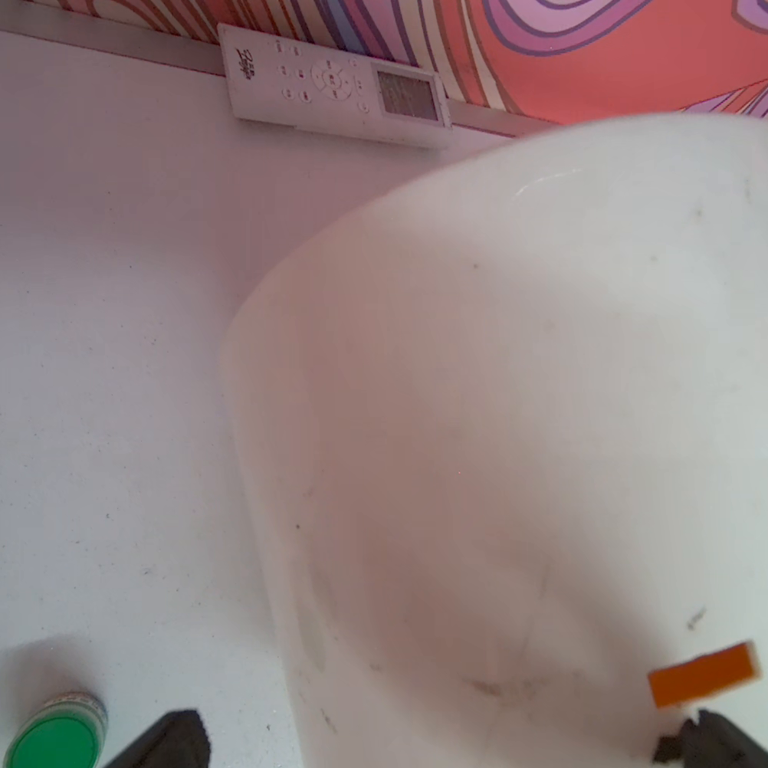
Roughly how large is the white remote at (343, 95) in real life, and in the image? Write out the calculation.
Physical span ≈ 15.2 cm
Opposite edges: (225, 69), (450, 120)
Span in the image = √((450 - 225)² + (120 - 69)²) = 231 px
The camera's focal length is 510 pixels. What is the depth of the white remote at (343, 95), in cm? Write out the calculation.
Distance = focal length × physical span / span in the image = 510 × 15.2 / 231 = 33.6 cm
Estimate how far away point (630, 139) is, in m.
0.113
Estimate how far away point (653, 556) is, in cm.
10.5
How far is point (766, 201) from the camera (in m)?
0.122
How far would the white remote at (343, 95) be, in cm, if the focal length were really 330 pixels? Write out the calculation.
Distance = focal length × physical span / span in the image = 330 × 15.2 / 231 = 21.7 cm
